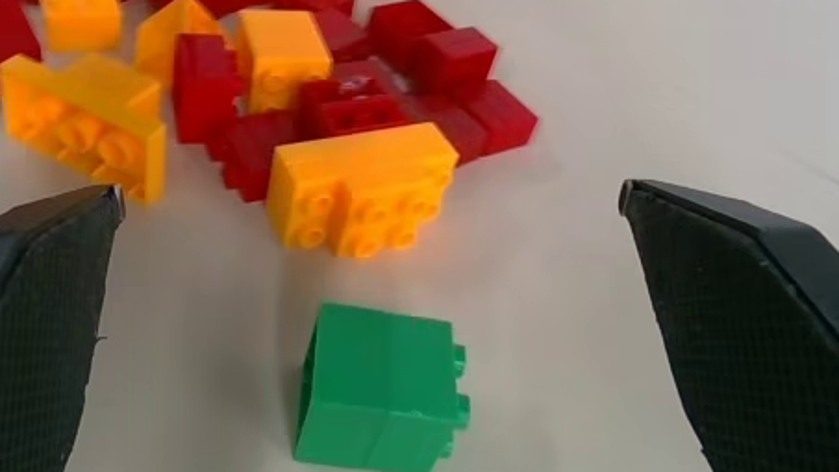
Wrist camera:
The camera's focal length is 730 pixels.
**Question:** Which 3D move takes the block at (384, 387) to the yellow brick at (362, 189), stated as camera left/right, up/down and forward/back distances?
**Answer:** left 0.004 m / up 0.047 m / forward 0.052 m

**Question:** For grasp planning: is the width of the yellow brick at (362, 189) less than 0.02 m? Reply YES or NO.
**Answer:** NO

**Question:** Does the block at (384, 387) have a width above 0.07 m? Reply YES or NO.
**Answer:** NO

